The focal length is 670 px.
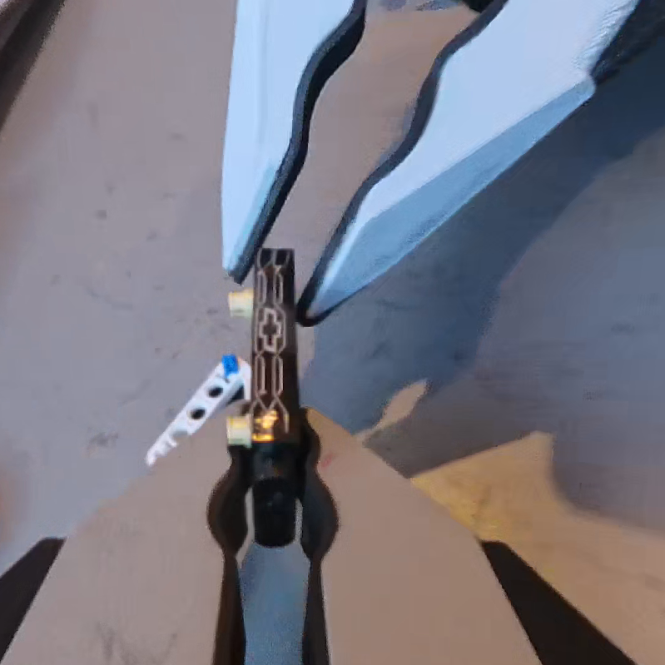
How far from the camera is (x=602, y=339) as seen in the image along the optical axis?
0.19 meters

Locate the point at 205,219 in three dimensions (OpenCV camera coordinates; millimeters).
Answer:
(-45, -36, 242)

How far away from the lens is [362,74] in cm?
27.5

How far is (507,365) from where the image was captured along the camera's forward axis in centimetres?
19.3

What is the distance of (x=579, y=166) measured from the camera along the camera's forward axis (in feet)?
0.77

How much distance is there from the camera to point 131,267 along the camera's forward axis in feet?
0.76

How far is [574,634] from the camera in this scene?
7.7cm

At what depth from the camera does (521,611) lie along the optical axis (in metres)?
0.08

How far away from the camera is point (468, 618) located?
0.258ft

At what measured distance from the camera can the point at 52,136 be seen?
278 mm
